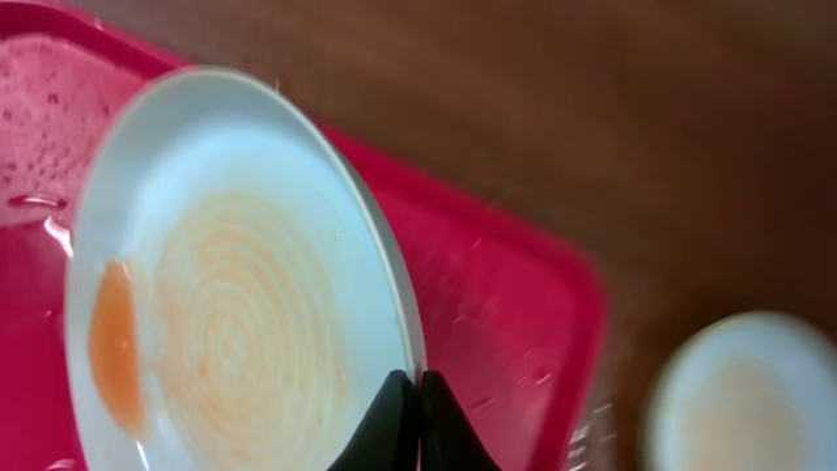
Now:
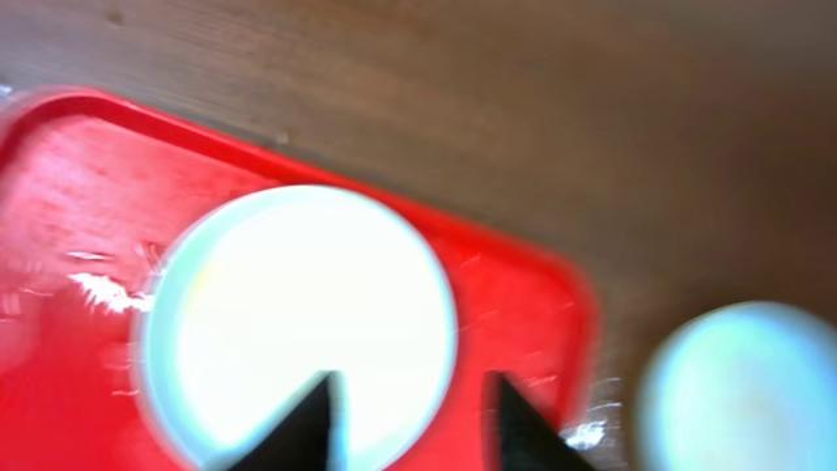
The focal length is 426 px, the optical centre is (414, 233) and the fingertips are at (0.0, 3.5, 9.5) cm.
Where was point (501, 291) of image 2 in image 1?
[507, 280]
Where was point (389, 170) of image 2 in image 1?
[393, 132]
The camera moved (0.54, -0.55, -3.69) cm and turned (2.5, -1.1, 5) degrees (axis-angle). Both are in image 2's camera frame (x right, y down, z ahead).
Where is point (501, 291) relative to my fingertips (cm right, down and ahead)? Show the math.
Match in image 1: (507, 280)
Lens distortion: small
Without the rotation = (507, 280) rotated by (-2.5, 1.1, -5) degrees = (521, 290)
Parallax in x = 521 − 501 = 20 px
Pixels from centre = 521 − 414 = 107 px
Depth = (focal length × move right − pixels from centre × move ahead) ÷ parallax = (426 × 0.54 − 107 × (-3.69)) ÷ 20 = (230.04 − (-394.83)) ÷ 20 = 624.87 ÷ 20 = 31.2 cm
Right of the camera = (x − centre x) × depth ÷ focal length = (501 − 414) × 31.2 ÷ 426 = 6.4 cm
Down from the camera = (y − centre y) × depth ÷ focal length = (291 − 233) × 31.2 ÷ 426 = 4.2 cm
From the fingertips = (right, down, depth) − fingertips = (6.4, 4.2, 31.2) − (0.0, 3.5, 9.5) = (6.4, 0.7, 21.7) cm
Would the fingertips close on that exact spot? no
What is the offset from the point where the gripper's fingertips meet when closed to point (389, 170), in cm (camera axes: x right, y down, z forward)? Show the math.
Match in image 1: (393, 132)
Lens distortion: small
Without the rotation = (393, 132) rotated by (-2.5, 1.1, -5) degrees = (394, 153)
Parallax in y = 153 − 170 = -17 px
Pixels from centre = 153 − 233 = -80 px
Depth = (focal length × move down − pixels from centre × move ahead) ÷ parallax = (426 × (-0.55) − (-80) × (-3.69)) ÷ (-17) = (-234.3 − 295.2) ÷ (-17) = -529.5 ÷ (-17) = 31.1 cm
Right of the camera = (x − centre x) × depth ÷ focal length = (389 − 414) × 31.1 ÷ 426 = -1.8 cm
Down from the camera = (y − centre y) × depth ÷ focal length = (170 − 233) × 31.1 ÷ 426 = -4.6 cm
From the fingertips = (right, down, depth) − fingertips = (-1.8, -4.6, 31.1) − (0.0, 3.5, 9.5) = (-1.8, -8.1, 21.6) cm
Would the fingertips close on that exact spot? no
